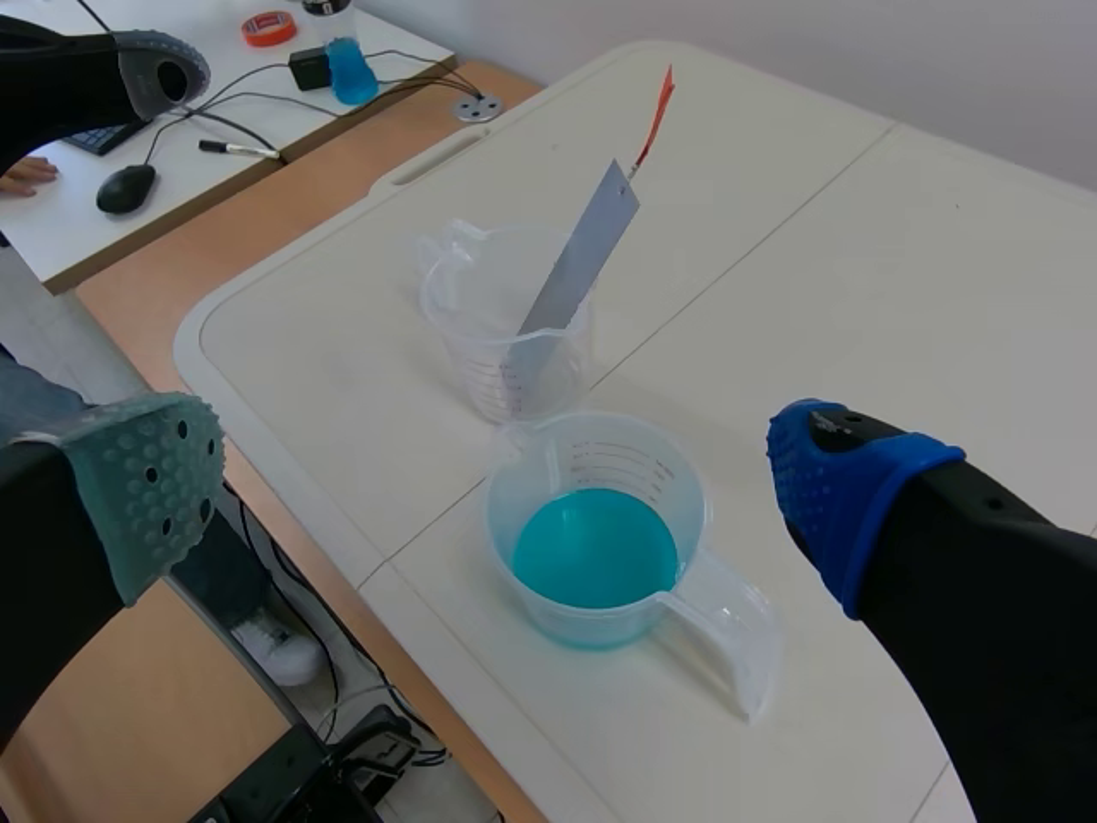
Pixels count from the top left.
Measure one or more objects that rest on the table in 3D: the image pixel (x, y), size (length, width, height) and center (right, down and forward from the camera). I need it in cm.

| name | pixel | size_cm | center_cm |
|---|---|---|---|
| clear plastic measuring cup | [731, 618] | [18.8, 9.1, 8.1] | [2.3, 6.1, 31.0] |

